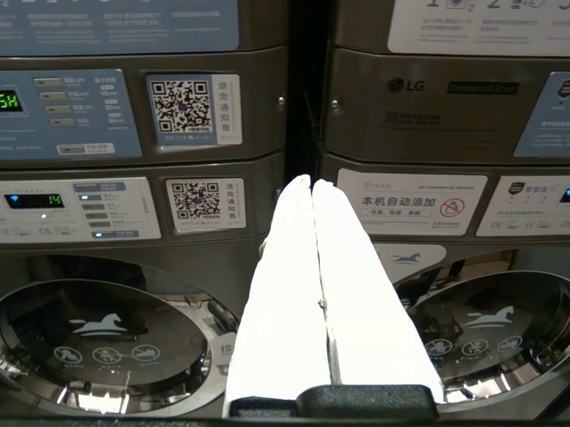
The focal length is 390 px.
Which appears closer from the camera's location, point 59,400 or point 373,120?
point 373,120

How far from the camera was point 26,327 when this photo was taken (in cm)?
69.8

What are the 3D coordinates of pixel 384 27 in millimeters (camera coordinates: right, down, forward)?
(97, -184, 388)

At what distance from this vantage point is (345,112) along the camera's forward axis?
45.8 cm

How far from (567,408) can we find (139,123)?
1.237m

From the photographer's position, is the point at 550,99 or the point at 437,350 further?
the point at 437,350

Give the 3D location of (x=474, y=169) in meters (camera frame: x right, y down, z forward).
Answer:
(0.237, -0.055, 0.495)

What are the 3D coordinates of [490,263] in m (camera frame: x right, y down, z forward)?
(0.327, 0.079, 0.627)

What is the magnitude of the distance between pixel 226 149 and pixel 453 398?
77.6cm

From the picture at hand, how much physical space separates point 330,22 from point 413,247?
33.1 cm

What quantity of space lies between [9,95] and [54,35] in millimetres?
89

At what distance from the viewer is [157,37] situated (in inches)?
15.03

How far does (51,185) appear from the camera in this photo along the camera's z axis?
475 millimetres

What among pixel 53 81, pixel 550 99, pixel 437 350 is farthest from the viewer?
pixel 437 350

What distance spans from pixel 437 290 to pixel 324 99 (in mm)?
385

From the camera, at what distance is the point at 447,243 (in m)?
0.577

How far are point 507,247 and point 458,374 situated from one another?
1.303 ft

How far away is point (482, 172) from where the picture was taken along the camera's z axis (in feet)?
1.633

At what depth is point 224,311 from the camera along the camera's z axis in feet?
2.220

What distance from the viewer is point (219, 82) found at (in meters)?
0.418

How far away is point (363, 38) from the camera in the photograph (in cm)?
40.1

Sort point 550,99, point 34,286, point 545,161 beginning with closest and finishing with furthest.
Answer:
point 550,99 → point 545,161 → point 34,286

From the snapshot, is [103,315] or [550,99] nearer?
[550,99]
